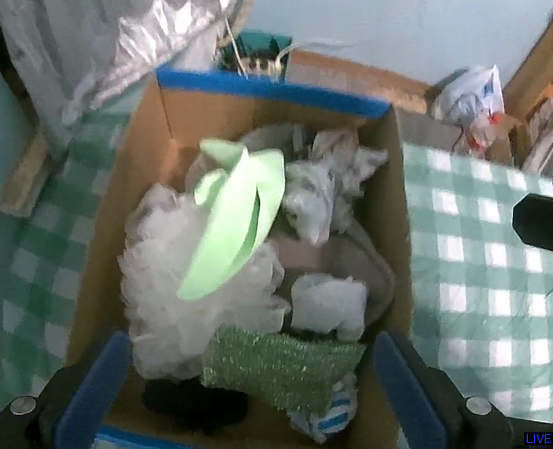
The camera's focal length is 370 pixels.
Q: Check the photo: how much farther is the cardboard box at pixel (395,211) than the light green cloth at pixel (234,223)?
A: The cardboard box at pixel (395,211) is 6.6 centimeters farther back.
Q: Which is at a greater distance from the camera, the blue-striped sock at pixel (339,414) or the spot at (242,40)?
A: The spot at (242,40) is deeper.
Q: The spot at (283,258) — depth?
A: Maybe 27.4 centimeters.
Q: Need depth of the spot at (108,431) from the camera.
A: About 18.5 centimeters from the camera.
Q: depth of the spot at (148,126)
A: That's 31.1 centimeters.
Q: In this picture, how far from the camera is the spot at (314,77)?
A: It's about 138.5 centimeters away.
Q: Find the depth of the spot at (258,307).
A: I'd estimate 23.8 centimeters.
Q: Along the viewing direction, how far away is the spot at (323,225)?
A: Depth: 25.3 centimeters.
